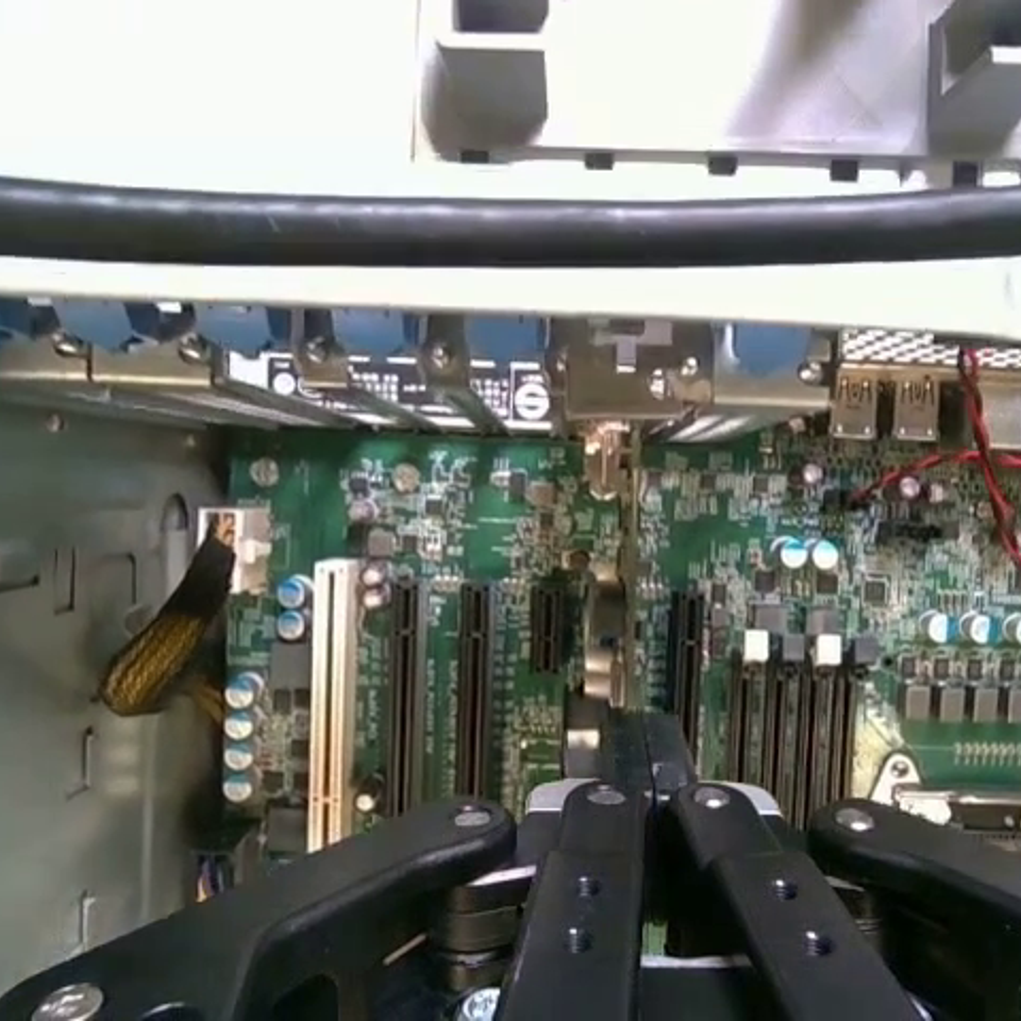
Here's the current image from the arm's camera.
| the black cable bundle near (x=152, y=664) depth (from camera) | 0.179 m. |
